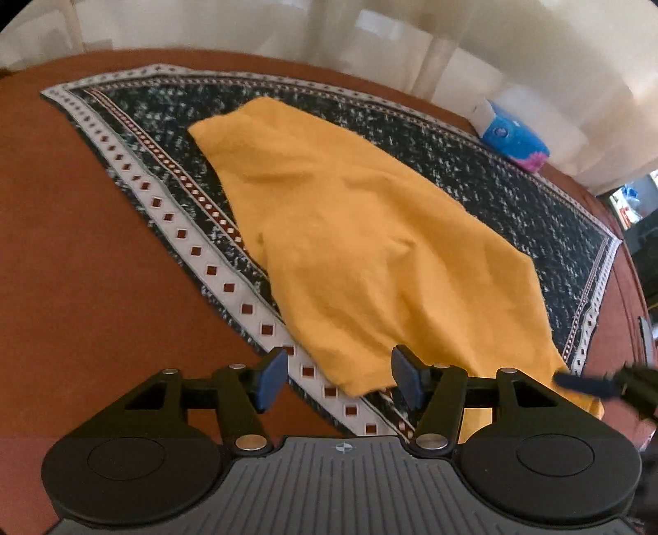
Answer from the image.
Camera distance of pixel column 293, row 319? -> 8.4 inches
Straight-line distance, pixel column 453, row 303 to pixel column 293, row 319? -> 5.5 inches
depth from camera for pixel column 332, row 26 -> 13.3 inches
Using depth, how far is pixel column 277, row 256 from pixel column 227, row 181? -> 3.5 inches
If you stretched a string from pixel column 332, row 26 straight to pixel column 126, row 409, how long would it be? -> 19.7 inches
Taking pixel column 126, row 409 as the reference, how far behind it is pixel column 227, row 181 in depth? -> 7.2 inches
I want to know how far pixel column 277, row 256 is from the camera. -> 8.8 inches
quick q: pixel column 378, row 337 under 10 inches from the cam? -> yes
